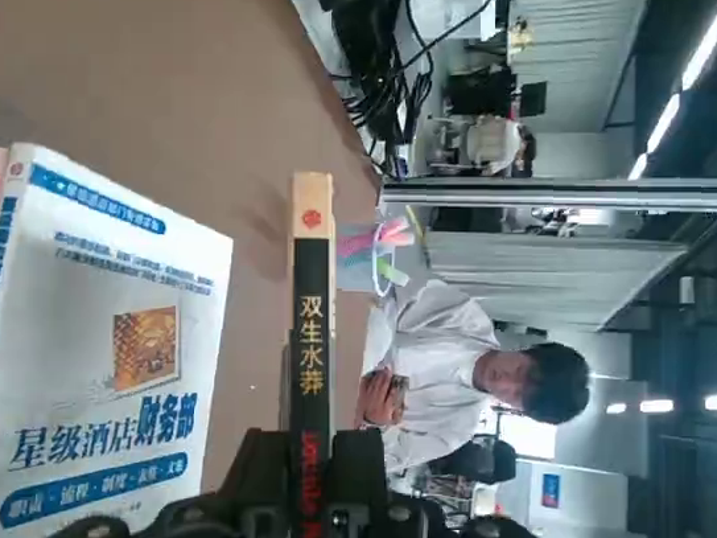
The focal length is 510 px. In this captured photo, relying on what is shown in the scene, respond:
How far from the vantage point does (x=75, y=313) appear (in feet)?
0.799

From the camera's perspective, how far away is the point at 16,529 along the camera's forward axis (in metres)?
0.217

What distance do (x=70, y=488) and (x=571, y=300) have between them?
6.051 meters

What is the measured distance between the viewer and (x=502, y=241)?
507.3 centimetres

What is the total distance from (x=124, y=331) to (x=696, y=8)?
20.582 ft

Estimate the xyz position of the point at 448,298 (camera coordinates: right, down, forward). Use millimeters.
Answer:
(242, 80, 1387)

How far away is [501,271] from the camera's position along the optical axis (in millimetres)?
5467

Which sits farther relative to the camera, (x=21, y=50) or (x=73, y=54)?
(x=73, y=54)

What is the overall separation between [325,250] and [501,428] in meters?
6.722

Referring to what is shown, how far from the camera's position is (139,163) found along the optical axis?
34.4 cm

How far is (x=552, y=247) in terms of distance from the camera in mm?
4927

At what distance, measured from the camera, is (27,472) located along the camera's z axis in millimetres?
221

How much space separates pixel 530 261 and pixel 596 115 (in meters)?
2.055

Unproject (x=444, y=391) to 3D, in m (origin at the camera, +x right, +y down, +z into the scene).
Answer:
(0.230, 0.331, 1.365)

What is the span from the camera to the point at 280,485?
4.36 inches

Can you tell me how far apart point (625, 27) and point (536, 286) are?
283.9cm

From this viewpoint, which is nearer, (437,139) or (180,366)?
(180,366)

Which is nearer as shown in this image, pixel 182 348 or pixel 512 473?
pixel 182 348

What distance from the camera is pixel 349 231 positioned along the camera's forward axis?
59.9 centimetres

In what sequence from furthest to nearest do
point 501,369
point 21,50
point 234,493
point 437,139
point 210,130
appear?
point 437,139, point 501,369, point 210,130, point 21,50, point 234,493

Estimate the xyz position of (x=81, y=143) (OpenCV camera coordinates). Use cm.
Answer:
(-16.3, -7.4, 29.7)

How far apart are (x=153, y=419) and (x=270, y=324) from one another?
0.245 m

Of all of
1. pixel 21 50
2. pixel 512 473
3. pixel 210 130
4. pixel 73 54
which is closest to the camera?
pixel 21 50
